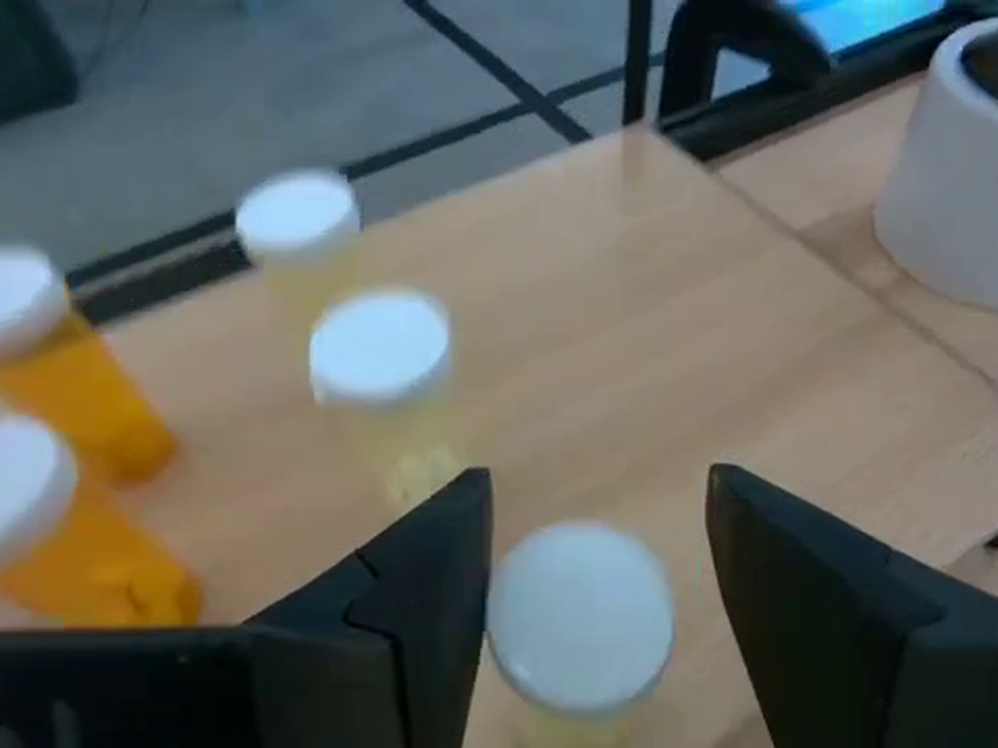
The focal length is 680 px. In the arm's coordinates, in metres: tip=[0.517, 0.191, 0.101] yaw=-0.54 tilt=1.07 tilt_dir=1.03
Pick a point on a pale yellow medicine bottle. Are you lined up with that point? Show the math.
Pale yellow medicine bottle: pixel (379, 343)
Spot straight below the gripper: (582, 629)
Offset right in the picture ≈ -0.039 m
Offset up in the picture ≈ 0.028 m
Picture right, in the arm's axes = (cos(yaw), sin(yaw)) = (cos(-0.54), sin(-0.54)) = (0.858, -0.514)
Picture up, in the arm's axes = (-sin(yaw), cos(yaw)) = (0.514, 0.858)
Move = offset right × picture right + offset up × picture up = -0.039 × (0.858, -0.514) + 0.028 × (0.514, 0.858) = (-0.019, 0.044) m
Target = tip + move = (0.517, 0.191) + (-0.019, 0.044) = (0.498, 0.235) m
Distance to move = √((-0.019)² + 0.044²) = 0.048 m
Lined up (within 0.02 m)? 0.048 ≥ 0.02, so no
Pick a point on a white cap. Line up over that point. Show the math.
White cap: pixel (579, 589)
Spot straight below the gripper: (582, 629)
Offset right in the picture ≈ -0.004 m
Offset up in the picture ≈ -0.019 m (as if seen from straight overhead; perspective puts the point's pixel above the landing spot)
Picture right, in the arm's axes = (cos(yaw), sin(yaw)) = (cos(-0.54), sin(-0.54)) = (0.858, -0.514)
Picture up, in the arm's axes = (-sin(yaw), cos(yaw)) = (0.514, 0.858)
Move = offset right × picture right + offset up × picture up = -0.004 × (0.858, -0.514) + (-0.019) × (0.514, 0.858) = (-0.013, -0.014) m
Target = tip + move = (0.517, 0.191) + (-0.013, -0.014) = (0.504, 0.177) m
Distance to move = √((-0.013)² + (-0.014)²) = 0.019 m
Lined up before the move (within 0.02 m)? 0.019 < 0.02, so yes
